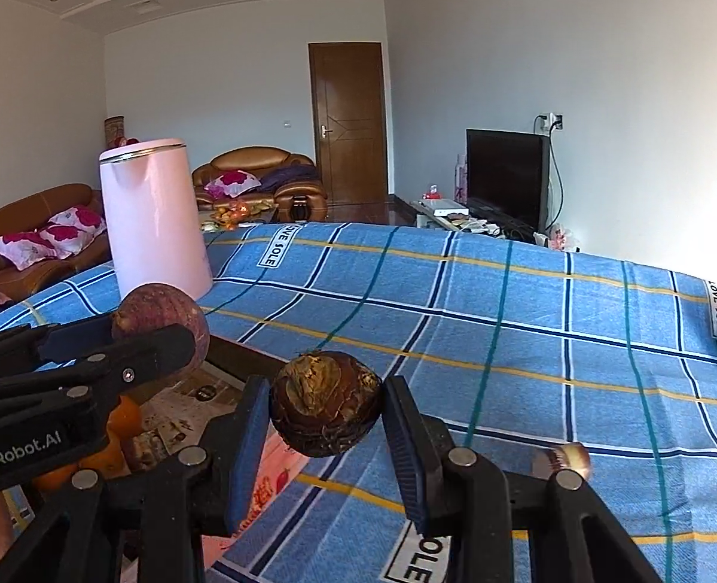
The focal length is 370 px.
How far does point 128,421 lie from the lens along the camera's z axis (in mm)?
213

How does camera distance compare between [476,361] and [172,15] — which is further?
[172,15]

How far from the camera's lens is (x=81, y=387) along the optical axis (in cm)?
8.1

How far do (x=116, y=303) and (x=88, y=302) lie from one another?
0.044 m

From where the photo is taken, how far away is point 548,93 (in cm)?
140.9

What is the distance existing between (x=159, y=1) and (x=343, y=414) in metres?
4.571

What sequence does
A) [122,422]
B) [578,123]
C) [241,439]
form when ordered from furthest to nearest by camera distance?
1. [578,123]
2. [122,422]
3. [241,439]

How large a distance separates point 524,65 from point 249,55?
128.40 inches

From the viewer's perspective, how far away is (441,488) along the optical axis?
7.1 centimetres

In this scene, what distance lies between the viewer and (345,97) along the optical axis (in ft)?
12.909

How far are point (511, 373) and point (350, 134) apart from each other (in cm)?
429.8

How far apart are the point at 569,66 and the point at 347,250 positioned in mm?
1523

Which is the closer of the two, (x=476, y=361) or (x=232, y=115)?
(x=476, y=361)

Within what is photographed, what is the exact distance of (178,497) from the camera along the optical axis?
0.059m

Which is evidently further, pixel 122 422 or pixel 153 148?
pixel 153 148

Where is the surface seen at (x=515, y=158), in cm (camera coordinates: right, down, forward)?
(75.9, -62.2, 155.8)

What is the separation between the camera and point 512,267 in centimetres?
40.8

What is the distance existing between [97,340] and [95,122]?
14.765 ft

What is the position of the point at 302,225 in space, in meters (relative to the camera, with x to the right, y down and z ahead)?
(-0.081, -0.097, 0.534)

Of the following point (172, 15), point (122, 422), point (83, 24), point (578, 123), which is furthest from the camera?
point (172, 15)

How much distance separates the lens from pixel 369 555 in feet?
0.524

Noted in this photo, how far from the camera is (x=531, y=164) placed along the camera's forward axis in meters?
1.437

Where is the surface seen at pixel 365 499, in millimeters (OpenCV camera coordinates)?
(6, 123, 194)
